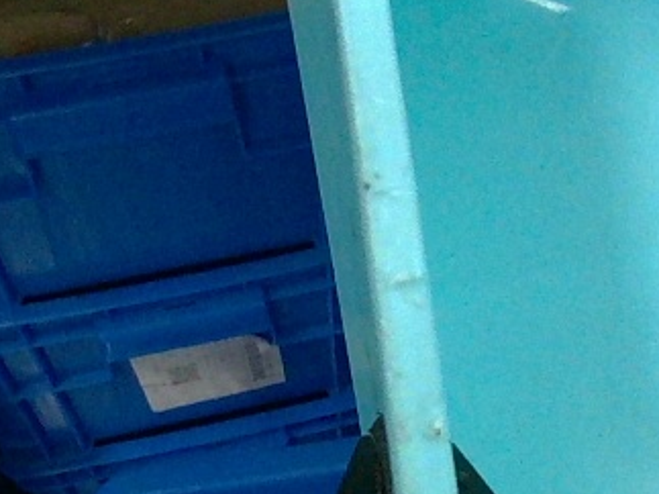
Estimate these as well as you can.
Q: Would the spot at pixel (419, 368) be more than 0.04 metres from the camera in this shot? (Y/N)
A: Y
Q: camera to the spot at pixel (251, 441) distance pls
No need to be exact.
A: The spot at pixel (251, 441) sits about 57 centimetres away.
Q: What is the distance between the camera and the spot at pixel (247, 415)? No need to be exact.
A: 56 centimetres.
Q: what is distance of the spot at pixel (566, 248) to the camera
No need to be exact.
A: The camera is 17 centimetres from the spot at pixel (566, 248).
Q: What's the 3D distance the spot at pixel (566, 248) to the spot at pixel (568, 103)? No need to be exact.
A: ~3 centimetres
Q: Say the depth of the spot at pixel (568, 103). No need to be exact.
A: 18 centimetres from the camera.
